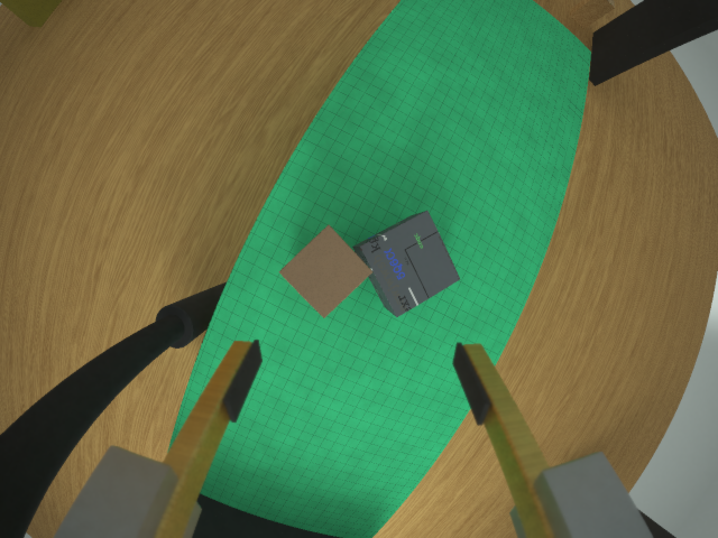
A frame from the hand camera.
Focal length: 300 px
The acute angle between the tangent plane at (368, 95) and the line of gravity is 90°.
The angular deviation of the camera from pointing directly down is 9°.
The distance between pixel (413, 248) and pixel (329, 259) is 188 mm.
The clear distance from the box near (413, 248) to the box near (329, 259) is 16 mm.
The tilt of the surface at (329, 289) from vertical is 90°.
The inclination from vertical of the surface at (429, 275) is 90°.
